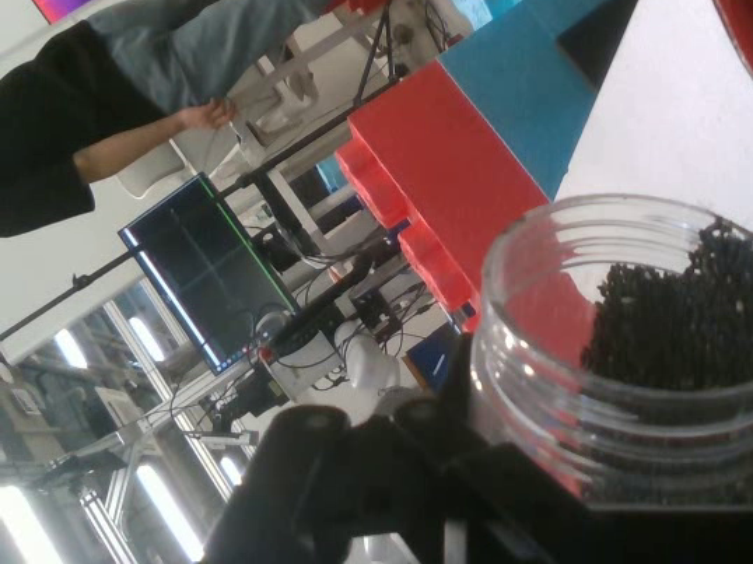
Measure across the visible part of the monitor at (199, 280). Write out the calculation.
True size ≈ 27.4 cm
Opposite edges: (167, 303), (252, 244)
Size in pixels = √((252 - 167)² + (303 - 244)²) = 103 px
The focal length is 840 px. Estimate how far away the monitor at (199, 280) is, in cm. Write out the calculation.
Depth = focal length · true size / size in pixels = 840 · 27.4 / 103 = 223.5 cm
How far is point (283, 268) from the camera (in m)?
2.461
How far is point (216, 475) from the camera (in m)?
3.381
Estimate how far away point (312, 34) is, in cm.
281.2
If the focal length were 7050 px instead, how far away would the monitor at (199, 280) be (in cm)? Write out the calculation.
Depth = focal length · true size / size in pixels = 7050 · 27.4 / 103 = 1875.4 cm
